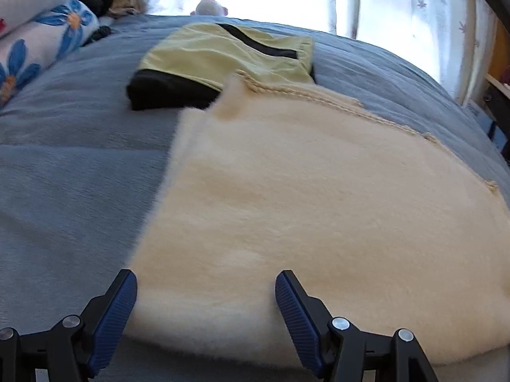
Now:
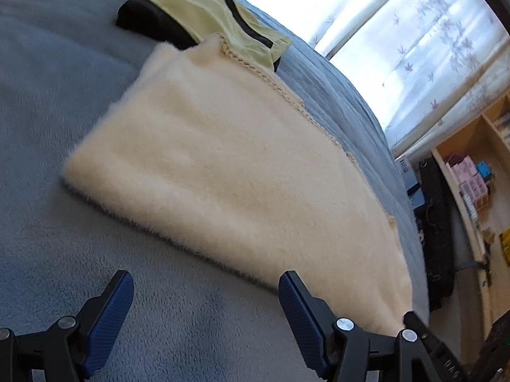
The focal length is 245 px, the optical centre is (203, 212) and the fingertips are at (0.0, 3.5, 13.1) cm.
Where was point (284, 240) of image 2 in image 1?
[392, 313]
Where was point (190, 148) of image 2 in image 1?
[249, 239]
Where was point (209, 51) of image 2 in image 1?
[235, 96]
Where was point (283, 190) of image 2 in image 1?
[377, 240]
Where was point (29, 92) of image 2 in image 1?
[60, 228]
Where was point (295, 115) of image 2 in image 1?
[358, 124]
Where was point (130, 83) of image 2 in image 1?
[160, 176]
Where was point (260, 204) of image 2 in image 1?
[354, 277]
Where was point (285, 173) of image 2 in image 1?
[370, 213]
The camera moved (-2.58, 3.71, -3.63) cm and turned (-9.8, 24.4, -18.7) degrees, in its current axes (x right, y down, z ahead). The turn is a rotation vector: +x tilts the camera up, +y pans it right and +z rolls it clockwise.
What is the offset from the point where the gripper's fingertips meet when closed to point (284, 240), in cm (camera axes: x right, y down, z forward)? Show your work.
Same point in image 1: (392, 313)
Lens distortion: too large to triangulate
Estimated depth ≈ 17.4 cm
Right of the camera ≈ 6.0 cm
Down from the camera ≈ 2.1 cm
Offset = (right, down, depth) − fingertips = (6.0, 2.1, 17.4) − (0.0, 3.5, 13.1) = (6.0, -1.4, 4.3) cm
Between the fingers? no
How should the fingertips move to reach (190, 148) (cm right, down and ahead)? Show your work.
Same point in image 1: (249, 239)
Lens distortion: small
With the camera's turn undone = (249, 239) rotated by (9.8, -24.4, 18.7) degrees = (140, 193)
Parallax in x = 140 − 190 = -50 px
Pixels from centre = 140 − 203 = -63 px
Depth = (focal length × move right − pixels from centre × move ahead) / parallax = (245 × (-2.58) − (-63) × (-3.63)) / (-50) = (-632.1 − 228.69) / (-50) = -860.79 / (-50) = 17.2 cm
Right of the camera = (x − centre x) × depth / focal length = (190 − 203) × 17.2 / 245 = -0.9 cm
Down from the camera = (y − centre y) × depth / focal length = (148 − 212) × 17.2 / 245 = -4.5 cm
Offset = (right, down, depth) − fingertips = (-0.9, -4.5, 17.2) − (0.0, 3.5, 13.1) = (-0.9, -8.0, 4.1) cm
Between the fingers? no
